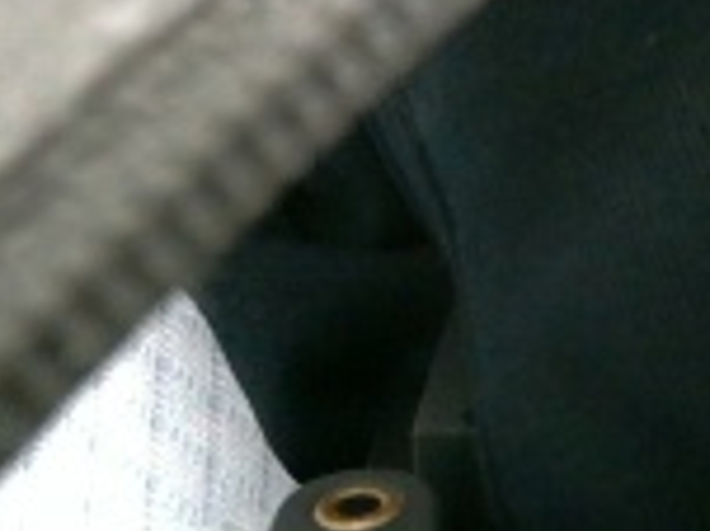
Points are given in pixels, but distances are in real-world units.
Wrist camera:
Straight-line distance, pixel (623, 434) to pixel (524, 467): 0.008m.
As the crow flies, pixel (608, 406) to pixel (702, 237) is 0.013m.
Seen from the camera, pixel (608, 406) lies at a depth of 0.069m.
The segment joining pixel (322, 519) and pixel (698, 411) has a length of 0.028m.
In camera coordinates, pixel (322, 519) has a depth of 0.076m.
